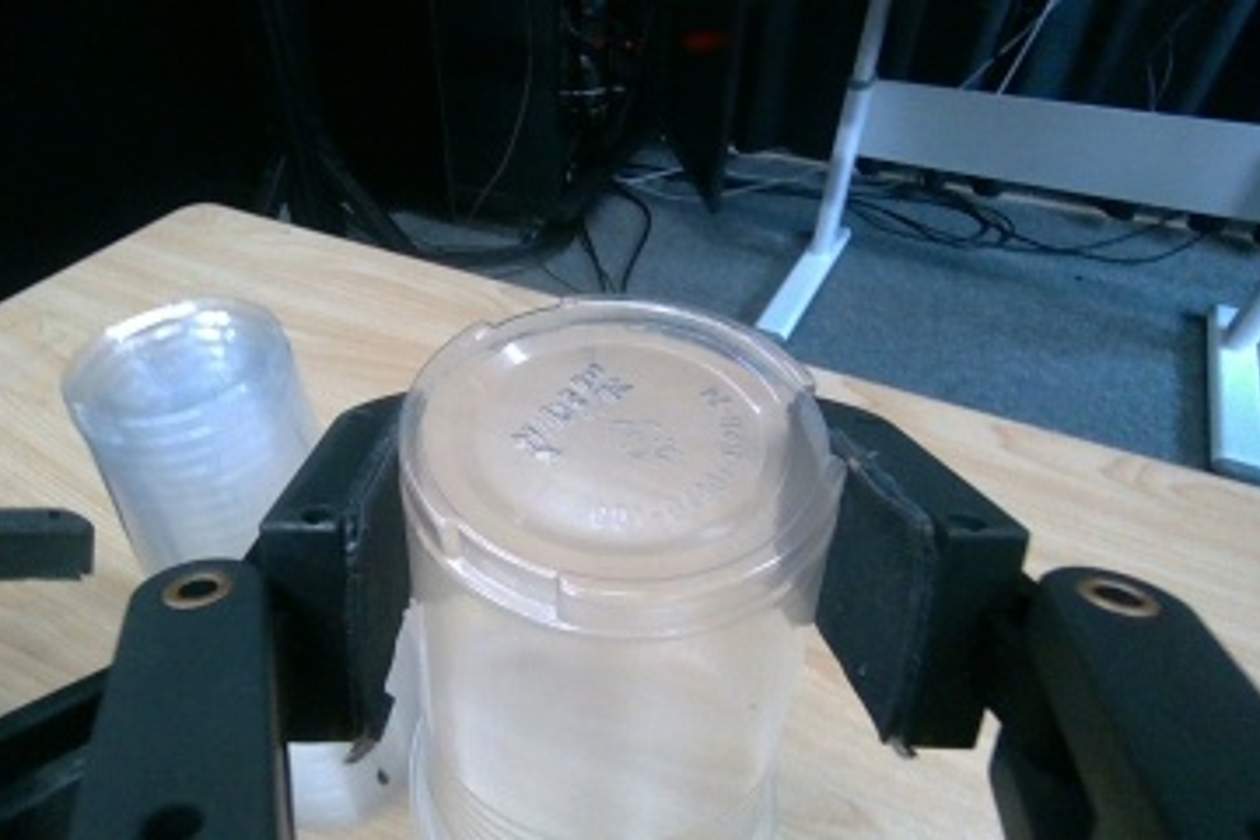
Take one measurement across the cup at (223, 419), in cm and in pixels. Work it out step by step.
Physical span ≈ 4.8 cm
Edge pixels: (103, 475), (300, 384)
Span in pixels = √((300 - 103)² + (475 - 384)²) = 217 px
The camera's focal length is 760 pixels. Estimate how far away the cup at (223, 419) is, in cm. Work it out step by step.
Depth = focal length · physical span / span in pixels = 760 · 4.8 / 217 = 16.8 cm
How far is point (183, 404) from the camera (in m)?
0.171
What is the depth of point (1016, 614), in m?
0.072
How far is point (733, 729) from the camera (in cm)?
8.8
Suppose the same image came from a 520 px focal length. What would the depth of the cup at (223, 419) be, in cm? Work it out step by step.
Depth = focal length · physical span / span in pixels = 520 · 4.8 / 217 = 11.5 cm
